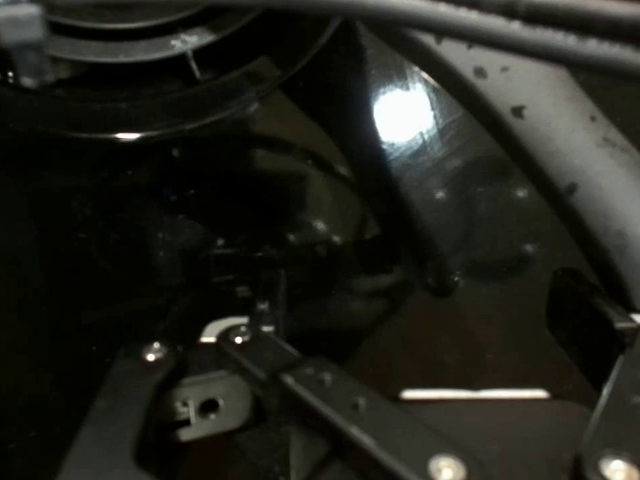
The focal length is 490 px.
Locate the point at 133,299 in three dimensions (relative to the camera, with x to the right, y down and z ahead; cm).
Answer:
(-7.7, 2.4, 20.3)

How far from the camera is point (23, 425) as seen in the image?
0.648 feet

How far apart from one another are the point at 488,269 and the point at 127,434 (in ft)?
0.624

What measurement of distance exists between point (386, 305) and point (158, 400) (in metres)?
0.145

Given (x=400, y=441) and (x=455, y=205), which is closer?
(x=400, y=441)

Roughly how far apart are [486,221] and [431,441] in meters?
0.176

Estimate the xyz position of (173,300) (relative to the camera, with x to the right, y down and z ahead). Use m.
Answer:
(-0.061, 0.025, 0.206)

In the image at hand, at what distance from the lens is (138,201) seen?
0.200m

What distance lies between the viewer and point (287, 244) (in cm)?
21.4

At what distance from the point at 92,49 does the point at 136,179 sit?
0.049 metres

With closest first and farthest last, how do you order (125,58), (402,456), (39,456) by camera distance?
(402,456)
(125,58)
(39,456)

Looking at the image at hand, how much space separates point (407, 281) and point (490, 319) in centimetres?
4.8

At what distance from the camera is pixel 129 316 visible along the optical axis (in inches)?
7.99

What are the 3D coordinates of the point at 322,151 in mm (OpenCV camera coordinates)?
(1, -39, 214)

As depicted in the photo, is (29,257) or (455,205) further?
(455,205)

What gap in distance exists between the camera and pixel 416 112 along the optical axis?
22.1 cm

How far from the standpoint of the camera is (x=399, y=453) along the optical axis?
0.072 meters

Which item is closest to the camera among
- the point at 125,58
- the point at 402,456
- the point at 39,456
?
the point at 402,456

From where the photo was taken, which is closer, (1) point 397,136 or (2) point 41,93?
(2) point 41,93

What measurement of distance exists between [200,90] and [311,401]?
14.9 centimetres

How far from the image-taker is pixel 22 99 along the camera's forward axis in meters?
0.184

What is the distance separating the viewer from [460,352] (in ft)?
0.775

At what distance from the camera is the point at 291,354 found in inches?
4.31
